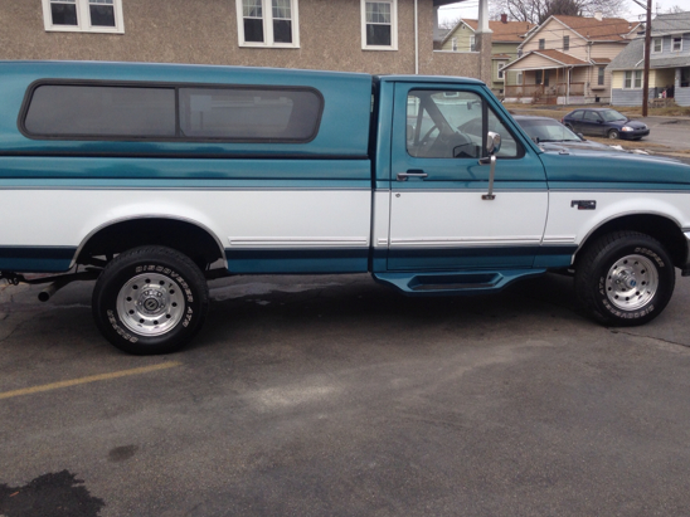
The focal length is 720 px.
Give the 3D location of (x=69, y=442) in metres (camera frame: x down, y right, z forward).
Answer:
(1.04, -1.55, 4.11)

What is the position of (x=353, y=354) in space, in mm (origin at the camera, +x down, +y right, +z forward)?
(733, 63, 5504)

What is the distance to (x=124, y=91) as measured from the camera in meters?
5.23

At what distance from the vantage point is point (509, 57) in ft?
243

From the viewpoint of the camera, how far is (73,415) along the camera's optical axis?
446 cm

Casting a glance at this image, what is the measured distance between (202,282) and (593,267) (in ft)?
10.4

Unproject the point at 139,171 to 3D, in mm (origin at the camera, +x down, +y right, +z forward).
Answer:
(-621, -1470, 5153)

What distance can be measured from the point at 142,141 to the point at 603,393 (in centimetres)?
364

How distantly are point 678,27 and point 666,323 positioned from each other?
179ft

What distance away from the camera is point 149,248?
539 cm

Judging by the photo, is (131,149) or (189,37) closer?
(131,149)

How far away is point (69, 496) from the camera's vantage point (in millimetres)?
3551

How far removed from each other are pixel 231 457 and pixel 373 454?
773 mm

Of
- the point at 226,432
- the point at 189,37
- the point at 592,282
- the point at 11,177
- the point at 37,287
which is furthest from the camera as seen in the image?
the point at 189,37

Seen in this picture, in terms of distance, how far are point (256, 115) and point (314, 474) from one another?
278cm

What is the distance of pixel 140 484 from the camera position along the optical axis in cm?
365

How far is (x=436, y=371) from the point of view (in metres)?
5.13

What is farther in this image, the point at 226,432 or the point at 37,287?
the point at 37,287

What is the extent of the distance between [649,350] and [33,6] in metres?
17.1

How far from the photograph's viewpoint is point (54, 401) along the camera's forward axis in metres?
4.67

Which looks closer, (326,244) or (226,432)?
(226,432)

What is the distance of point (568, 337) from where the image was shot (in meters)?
5.86

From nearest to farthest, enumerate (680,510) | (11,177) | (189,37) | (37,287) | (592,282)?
(680,510) < (11,177) < (592,282) < (37,287) < (189,37)
